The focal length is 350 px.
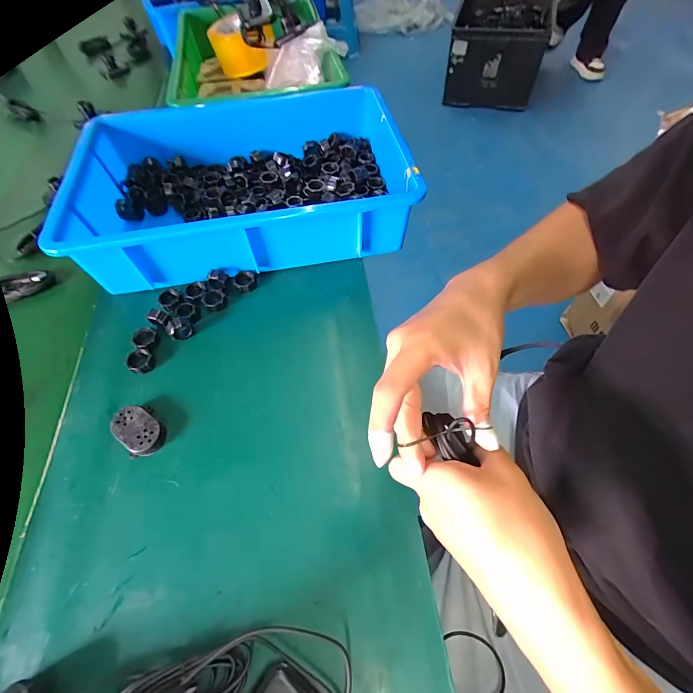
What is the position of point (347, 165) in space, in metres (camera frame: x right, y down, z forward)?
(0.001, -0.266, 0.506)

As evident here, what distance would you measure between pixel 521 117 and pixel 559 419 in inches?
87.88

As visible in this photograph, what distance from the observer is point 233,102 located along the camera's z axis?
0.489 m

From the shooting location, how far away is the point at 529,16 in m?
1.778

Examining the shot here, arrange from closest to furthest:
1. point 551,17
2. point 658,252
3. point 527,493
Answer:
point 527,493, point 658,252, point 551,17

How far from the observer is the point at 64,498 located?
313 mm

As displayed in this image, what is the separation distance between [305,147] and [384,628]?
615mm

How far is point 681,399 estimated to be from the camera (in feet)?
0.841

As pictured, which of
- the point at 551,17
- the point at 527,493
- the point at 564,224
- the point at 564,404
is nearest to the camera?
the point at 527,493

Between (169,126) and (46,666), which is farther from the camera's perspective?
(169,126)

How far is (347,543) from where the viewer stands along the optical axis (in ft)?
0.970

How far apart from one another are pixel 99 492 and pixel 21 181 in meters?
0.787

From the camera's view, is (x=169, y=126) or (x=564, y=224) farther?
(x=169, y=126)

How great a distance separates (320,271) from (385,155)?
0.960 ft

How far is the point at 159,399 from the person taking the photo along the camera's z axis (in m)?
0.359

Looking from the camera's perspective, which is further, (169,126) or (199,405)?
(169,126)

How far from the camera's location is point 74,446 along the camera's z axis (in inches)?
13.22

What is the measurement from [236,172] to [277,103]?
4.49 inches

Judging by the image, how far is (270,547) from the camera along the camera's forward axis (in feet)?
0.945

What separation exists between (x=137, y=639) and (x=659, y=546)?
0.402 metres

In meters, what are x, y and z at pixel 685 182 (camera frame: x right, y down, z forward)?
(0.241, -0.116, 0.245)

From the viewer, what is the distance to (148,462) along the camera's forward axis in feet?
1.072

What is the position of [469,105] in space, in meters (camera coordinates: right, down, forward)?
(0.672, -1.318, 1.889)
